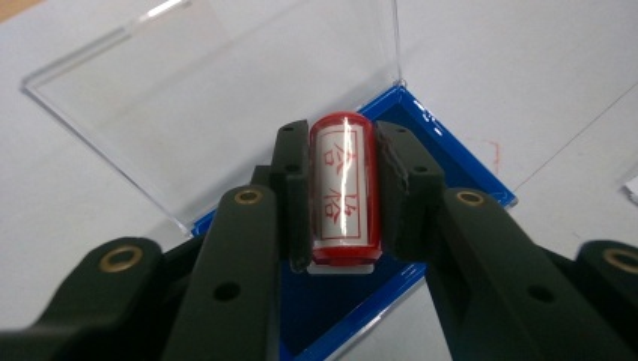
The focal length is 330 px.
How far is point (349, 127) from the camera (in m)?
0.107
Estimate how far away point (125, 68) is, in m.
0.207
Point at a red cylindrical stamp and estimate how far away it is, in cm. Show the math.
Location: (346, 245)
Edge pixels: (342, 113), (347, 265)
Size in pixels = √((347 - 342)² + (265 - 113)²) = 152 px
Real size ≈ 4.9 cm
Distance from the camera = focal length × real size / size in pixels = 330 × 4.9 / 152 = 10.6 cm
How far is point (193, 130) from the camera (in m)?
0.190
